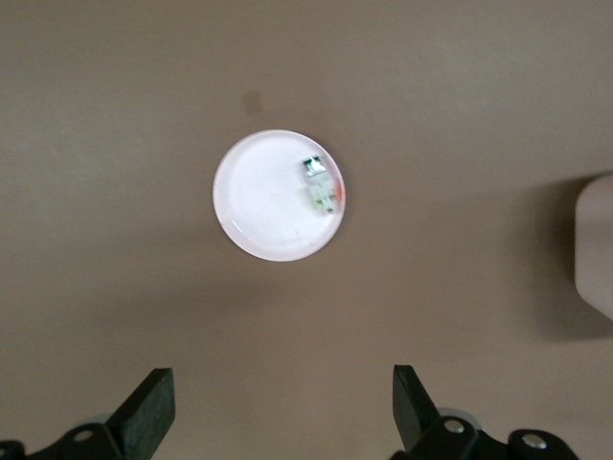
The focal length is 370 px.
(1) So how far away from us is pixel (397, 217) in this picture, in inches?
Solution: 21.4
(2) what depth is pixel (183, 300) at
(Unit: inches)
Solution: 22.8
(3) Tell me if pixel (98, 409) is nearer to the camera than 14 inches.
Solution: no
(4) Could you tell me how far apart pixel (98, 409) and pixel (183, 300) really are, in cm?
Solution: 25.7
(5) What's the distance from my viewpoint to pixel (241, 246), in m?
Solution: 0.544
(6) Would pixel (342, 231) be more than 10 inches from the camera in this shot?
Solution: yes
